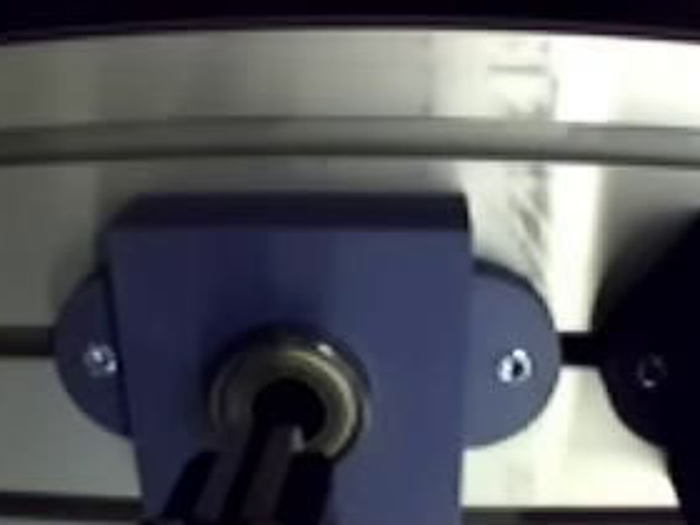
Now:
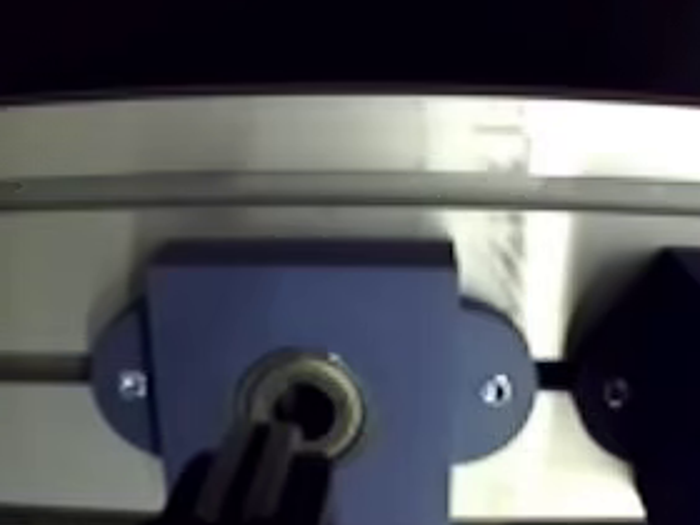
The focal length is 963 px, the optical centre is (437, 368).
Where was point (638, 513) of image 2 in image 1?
[671, 503]
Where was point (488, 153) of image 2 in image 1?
[507, 96]
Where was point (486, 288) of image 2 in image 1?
[503, 250]
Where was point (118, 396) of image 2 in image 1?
[86, 372]
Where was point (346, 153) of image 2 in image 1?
[344, 96]
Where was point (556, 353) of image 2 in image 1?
[582, 325]
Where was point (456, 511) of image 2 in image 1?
[467, 499]
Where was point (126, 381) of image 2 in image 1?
[94, 355]
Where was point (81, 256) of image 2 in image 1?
[43, 216]
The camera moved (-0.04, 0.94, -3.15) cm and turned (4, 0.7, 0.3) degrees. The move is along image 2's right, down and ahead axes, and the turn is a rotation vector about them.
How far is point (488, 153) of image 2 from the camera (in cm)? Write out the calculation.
Same point in image 1: (507, 96)
Lens distortion: too large to triangulate
Depth ~ 23.6 cm
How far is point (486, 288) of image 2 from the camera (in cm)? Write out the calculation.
Same point in image 1: (503, 250)
Lens distortion: small
With the camera's turn undone = (503, 250) rotated by (-4, -0.7, -0.3) degrees = (490, 318)
Disparity in y = 318 - 288 = 30 px
Pixels from centre = 318 - 368 = -50 px
Depth = (focal length * move down - pixels from centre * move ahead) / disparity = (963 * 0.94 - (-50) * (-3.15)) / 30 = (905.22 - 157.5) / 30 = 747.72 / 30 = 24.9 cm
